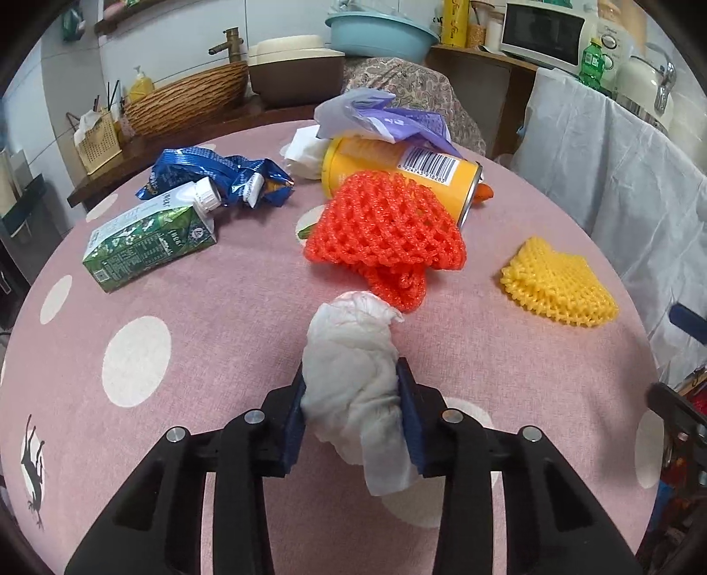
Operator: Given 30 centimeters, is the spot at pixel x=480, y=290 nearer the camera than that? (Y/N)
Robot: Y
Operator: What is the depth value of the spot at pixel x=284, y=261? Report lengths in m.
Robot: 0.193 meters
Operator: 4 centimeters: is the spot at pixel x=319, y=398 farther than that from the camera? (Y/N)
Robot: Y
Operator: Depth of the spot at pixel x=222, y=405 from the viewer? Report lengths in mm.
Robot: 127 millimeters
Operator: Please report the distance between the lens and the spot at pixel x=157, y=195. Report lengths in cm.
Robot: 18.2 centimeters
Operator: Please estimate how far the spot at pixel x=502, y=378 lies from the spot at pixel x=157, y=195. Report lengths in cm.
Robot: 30.0 centimeters
